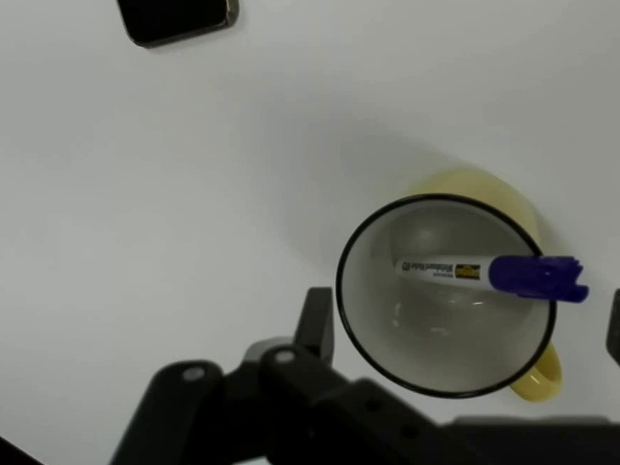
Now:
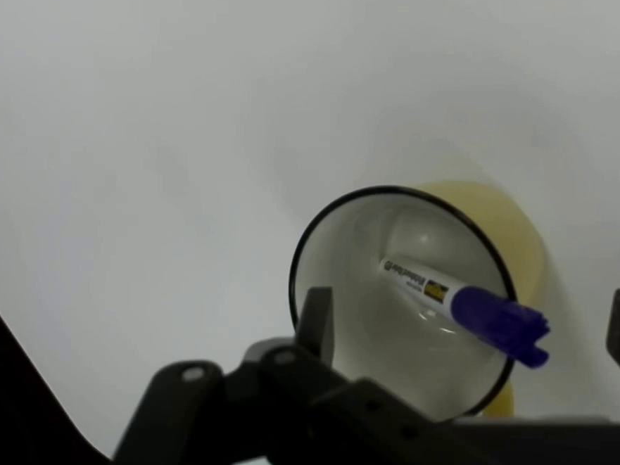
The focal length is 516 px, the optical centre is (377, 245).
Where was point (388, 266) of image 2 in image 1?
[406, 267]
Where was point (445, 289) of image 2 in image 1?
[477, 266]
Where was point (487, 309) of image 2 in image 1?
[524, 269]
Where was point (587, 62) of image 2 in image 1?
[518, 41]
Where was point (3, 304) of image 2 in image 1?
[22, 436]
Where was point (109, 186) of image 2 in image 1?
[104, 285]
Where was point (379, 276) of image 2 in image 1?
[398, 277]
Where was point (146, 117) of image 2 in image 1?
[123, 209]
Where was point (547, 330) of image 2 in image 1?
[581, 268]
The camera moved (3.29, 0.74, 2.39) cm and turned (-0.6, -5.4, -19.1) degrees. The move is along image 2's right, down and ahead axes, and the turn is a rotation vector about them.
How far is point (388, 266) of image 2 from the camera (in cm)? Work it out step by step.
Same point in image 1: (406, 267)
Lens distortion: small
With the camera's turn undone = (406, 267) rotated by (0.6, 5.4, 19.1) degrees = (446, 278)
Disparity in x = 446 − 388 = 58 px
Pixels from centre = 446 − 377 = 69 px
Depth = (focal length × move right − pixels from centre × move ahead) ÷ disparity = (516 × 3.29 − 69 × 2.39) ÷ 58 = (1697.64 − 164.91) ÷ 58 = 1532.73 ÷ 58 = 26.4 cm
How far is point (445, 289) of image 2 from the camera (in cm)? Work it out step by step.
Same point in image 1: (477, 266)
Lens distortion: small
With the camera's turn undone = (477, 266) rotated by (0.6, 5.4, 19.1) degrees = (516, 301)
Disparity in x = 516 − 445 = 71 px
Pixels from centre = 516 − 377 = 139 px
Depth = (focal length × move right − pixels from centre × move ahead) ÷ disparity = (516 × 3.29 − 139 × 2.39) ÷ 71 = (1697.64 − 332.21) ÷ 71 = 1365.43 ÷ 71 = 19.2 cm
